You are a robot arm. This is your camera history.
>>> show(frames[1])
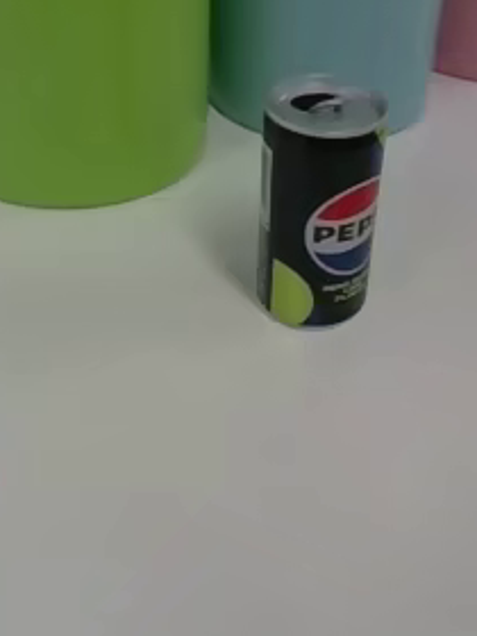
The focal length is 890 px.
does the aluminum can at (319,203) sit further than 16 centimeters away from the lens Yes.
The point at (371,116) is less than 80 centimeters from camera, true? Yes.
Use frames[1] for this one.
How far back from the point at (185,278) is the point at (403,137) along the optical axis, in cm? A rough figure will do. 11 centimeters.
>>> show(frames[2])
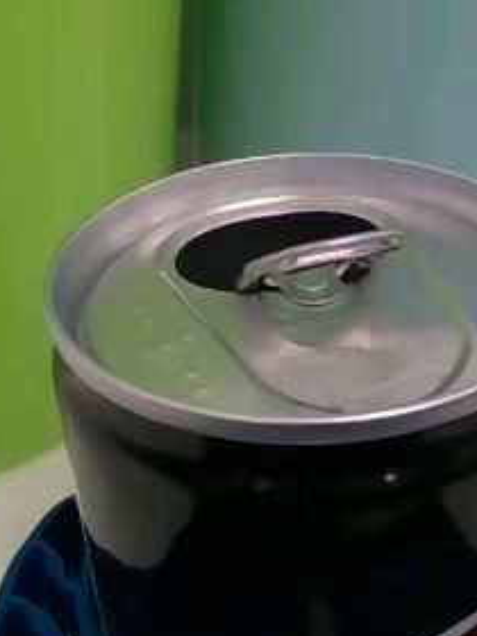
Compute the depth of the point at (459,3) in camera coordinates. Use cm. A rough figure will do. 20 centimeters.
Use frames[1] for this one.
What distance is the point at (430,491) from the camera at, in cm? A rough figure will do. 34 centimeters.
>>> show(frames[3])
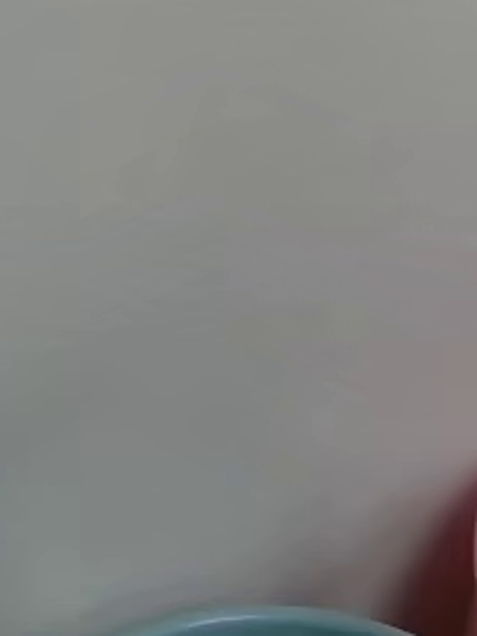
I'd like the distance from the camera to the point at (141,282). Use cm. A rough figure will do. 20 centimeters.
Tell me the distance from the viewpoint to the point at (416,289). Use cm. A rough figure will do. 25 centimeters.
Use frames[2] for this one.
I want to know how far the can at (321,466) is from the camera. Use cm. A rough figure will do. 9 centimeters.
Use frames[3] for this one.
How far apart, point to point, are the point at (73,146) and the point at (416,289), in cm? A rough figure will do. 11 centimeters.
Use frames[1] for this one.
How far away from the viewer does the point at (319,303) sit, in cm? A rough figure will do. 40 centimeters.
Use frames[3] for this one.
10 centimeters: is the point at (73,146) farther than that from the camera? Yes.
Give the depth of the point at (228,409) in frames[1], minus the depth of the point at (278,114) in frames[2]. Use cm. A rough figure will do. 13 centimeters.
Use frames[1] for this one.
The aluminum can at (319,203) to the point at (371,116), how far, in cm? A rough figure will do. 4 centimeters.
